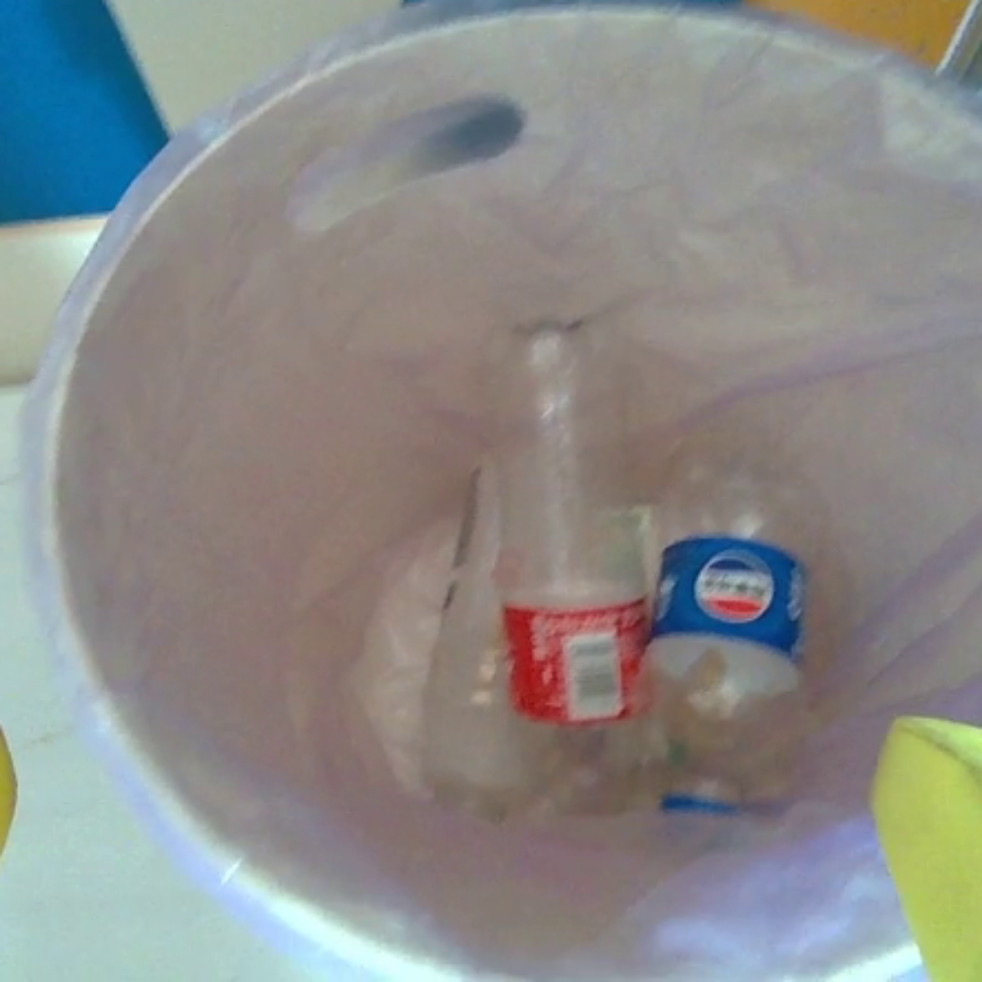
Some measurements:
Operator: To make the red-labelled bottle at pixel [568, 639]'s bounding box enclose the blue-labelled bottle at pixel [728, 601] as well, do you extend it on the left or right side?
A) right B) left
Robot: A
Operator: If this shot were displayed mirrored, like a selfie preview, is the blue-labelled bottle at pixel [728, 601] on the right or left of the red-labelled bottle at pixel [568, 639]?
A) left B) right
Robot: A
